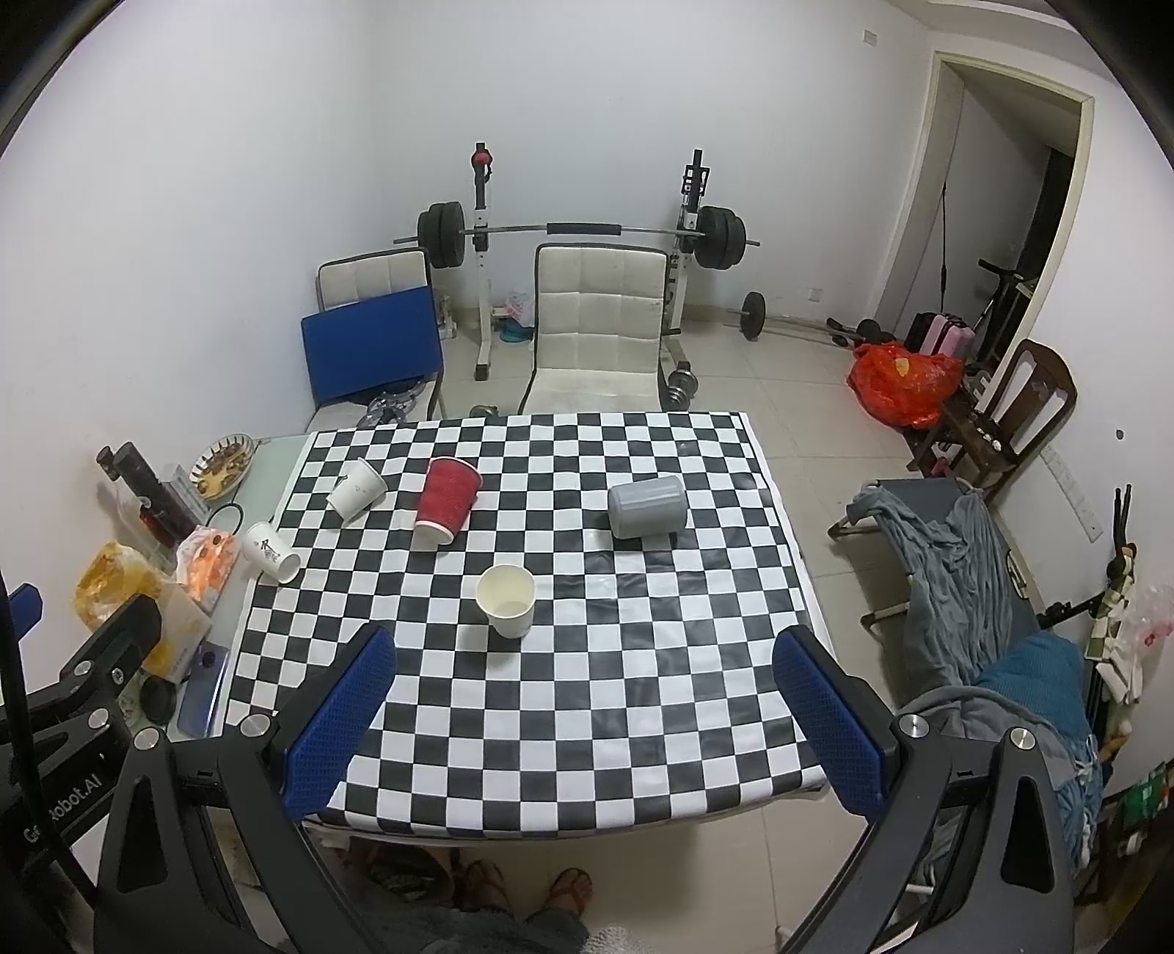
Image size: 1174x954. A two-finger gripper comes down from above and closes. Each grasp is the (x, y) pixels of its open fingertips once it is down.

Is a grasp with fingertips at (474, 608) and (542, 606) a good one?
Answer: Yes

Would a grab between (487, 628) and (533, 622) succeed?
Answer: No

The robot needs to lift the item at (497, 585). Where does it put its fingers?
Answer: [[474, 610], [542, 594]]

